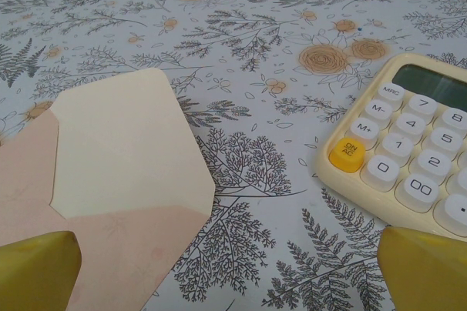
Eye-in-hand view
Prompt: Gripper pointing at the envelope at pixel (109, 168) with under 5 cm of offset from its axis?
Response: No.

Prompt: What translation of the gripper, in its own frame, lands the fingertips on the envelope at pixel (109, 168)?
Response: Left by 7.7 cm; down by 3.5 cm; forward by 10.0 cm.

